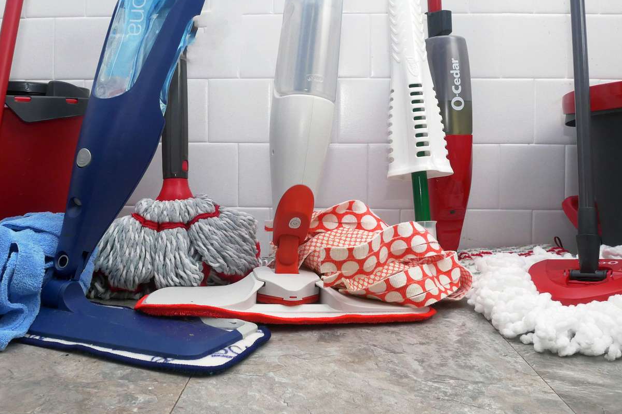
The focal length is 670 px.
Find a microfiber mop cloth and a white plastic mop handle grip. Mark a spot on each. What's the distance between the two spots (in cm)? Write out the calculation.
Microfiber mop cloth: pixel (380, 257), depth ~ 90.4 cm
White plastic mop handle grip: pixel (409, 61), depth ~ 103.0 cm
Difference in the image plane ~ 28.6 cm
Depth difference = 103.0 - 90.4 = 12.6 cm
Straight-line distance = sqrt(difference in the image plane**2 + depth difference**2) = sqrt(28.6**2 + 12.6**2) = 31.3 cm
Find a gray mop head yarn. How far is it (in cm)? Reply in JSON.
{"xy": [172, 247], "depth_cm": 96.5}
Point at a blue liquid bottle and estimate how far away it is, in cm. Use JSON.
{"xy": [147, 11], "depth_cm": 84.0}
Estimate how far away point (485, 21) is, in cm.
126.7
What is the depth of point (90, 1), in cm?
128.8
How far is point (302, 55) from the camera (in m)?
0.919
